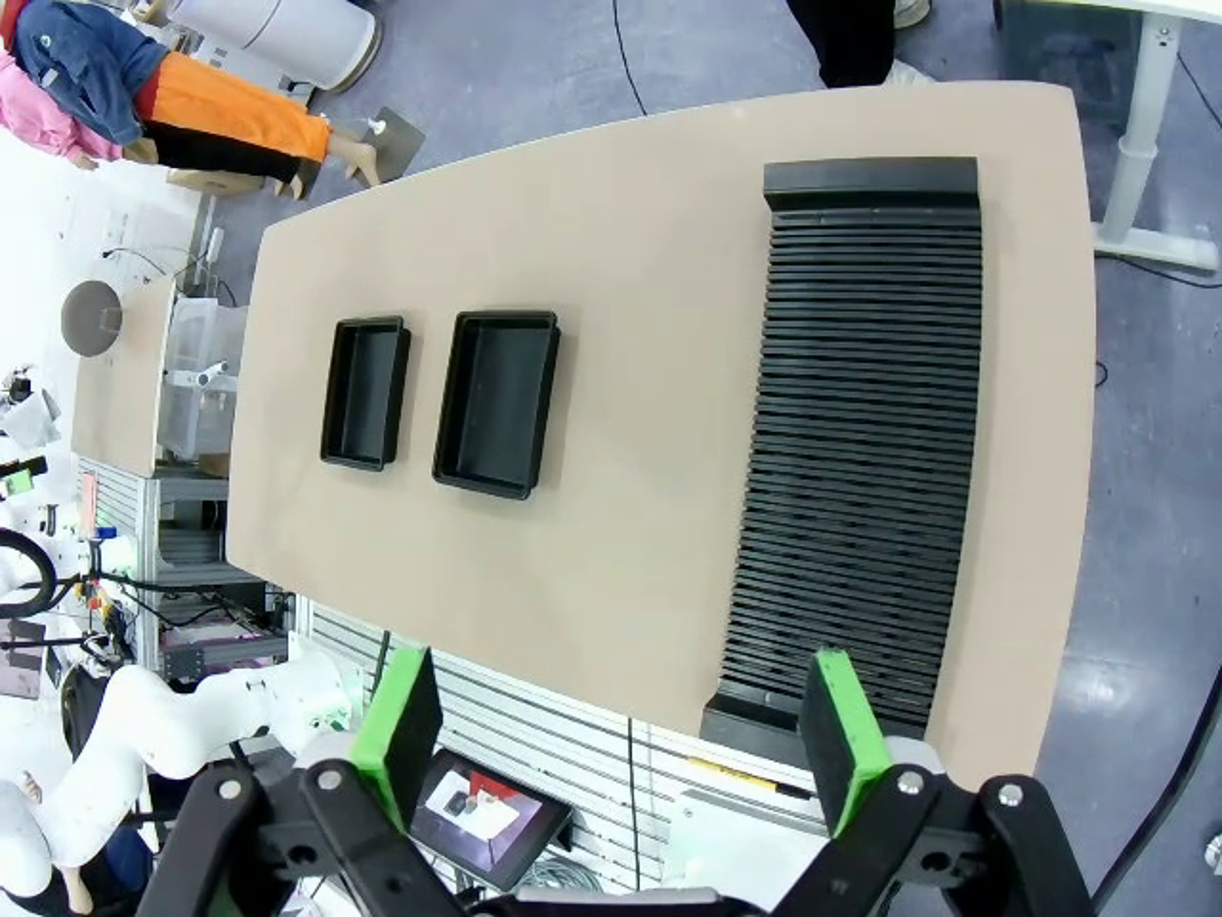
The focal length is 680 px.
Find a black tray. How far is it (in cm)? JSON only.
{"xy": [503, 354], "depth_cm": 72.8}
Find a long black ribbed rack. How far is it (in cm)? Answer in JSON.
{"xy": [860, 478], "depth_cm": 49.8}
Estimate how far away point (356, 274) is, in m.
0.888
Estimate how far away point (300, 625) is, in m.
1.147
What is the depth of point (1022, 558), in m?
0.444
